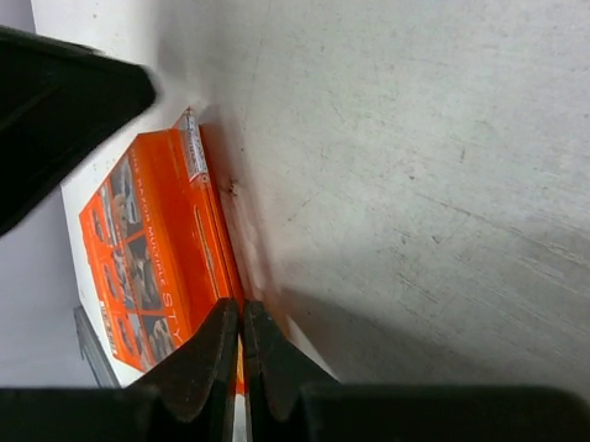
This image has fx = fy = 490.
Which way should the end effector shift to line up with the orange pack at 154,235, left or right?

Should be left.

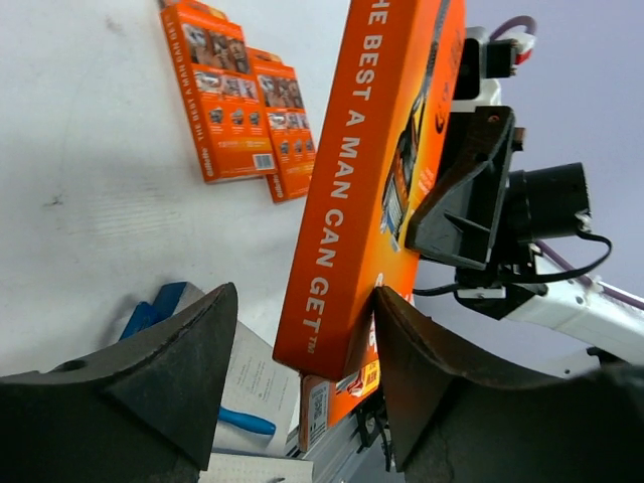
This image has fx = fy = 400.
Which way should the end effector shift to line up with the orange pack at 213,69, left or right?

Should be left.

